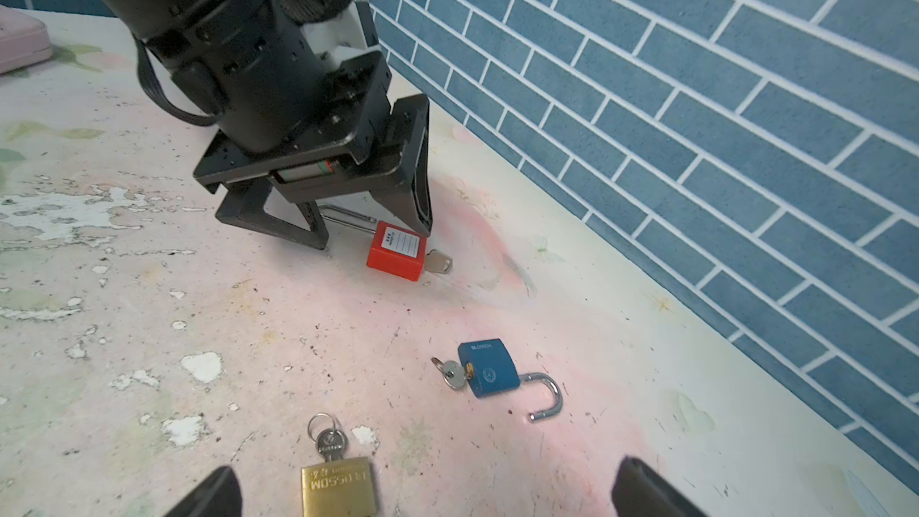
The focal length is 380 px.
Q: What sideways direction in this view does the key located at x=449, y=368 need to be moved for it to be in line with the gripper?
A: left
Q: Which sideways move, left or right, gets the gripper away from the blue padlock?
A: left
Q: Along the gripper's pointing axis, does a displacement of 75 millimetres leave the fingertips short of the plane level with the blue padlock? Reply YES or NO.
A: YES
